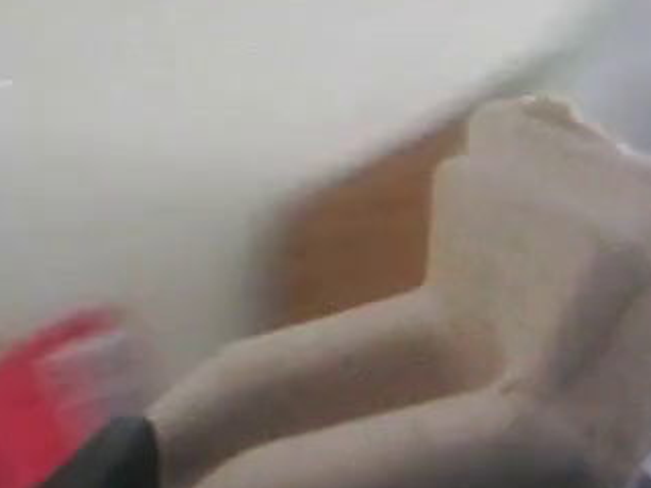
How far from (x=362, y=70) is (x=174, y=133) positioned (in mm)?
120

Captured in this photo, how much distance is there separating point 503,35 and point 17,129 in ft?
0.994

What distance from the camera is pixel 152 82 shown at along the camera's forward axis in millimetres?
453

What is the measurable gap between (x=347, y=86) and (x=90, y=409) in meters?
0.218

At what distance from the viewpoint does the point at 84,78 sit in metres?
0.435

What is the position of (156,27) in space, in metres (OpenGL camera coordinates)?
(-0.076, 0.097, -0.461)

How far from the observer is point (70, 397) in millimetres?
382

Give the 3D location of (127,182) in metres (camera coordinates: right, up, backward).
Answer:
(-0.084, 0.026, -0.433)

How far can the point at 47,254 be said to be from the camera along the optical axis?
40.5 centimetres

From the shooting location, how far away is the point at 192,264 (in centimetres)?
43.9

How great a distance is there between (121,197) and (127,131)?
0.100ft

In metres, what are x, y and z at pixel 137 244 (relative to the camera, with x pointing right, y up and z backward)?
(-0.079, 0.000, -0.427)

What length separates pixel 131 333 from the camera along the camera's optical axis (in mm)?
414

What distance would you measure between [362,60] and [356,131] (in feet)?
0.135

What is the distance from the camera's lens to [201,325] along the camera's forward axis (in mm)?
431

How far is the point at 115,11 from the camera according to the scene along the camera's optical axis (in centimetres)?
45.2

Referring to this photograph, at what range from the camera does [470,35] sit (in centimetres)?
57.9
